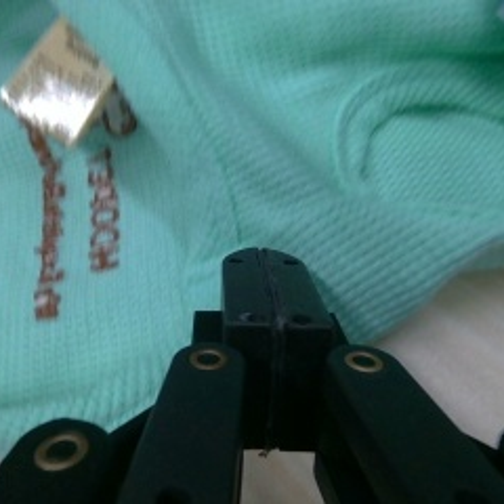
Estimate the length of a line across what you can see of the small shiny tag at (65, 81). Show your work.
Actual size: about 2.9 cm
Endpoints: (29, 124), (91, 53)
Size in pixels = sqrt((91 - 29)^2 + (124 - 53)^2) = 94 px
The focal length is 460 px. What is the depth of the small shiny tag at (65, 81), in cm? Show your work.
Depth = focal length * actual size / size in pixels = 460 * 2.9 / 94 = 14.2 cm
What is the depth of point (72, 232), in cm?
14.4
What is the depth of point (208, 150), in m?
0.105
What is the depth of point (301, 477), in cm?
10.4
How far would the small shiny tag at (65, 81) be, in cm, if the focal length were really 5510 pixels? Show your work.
Depth = focal length * actual size / size in pixels = 5510 * 2.9 / 94 = 170.0 cm
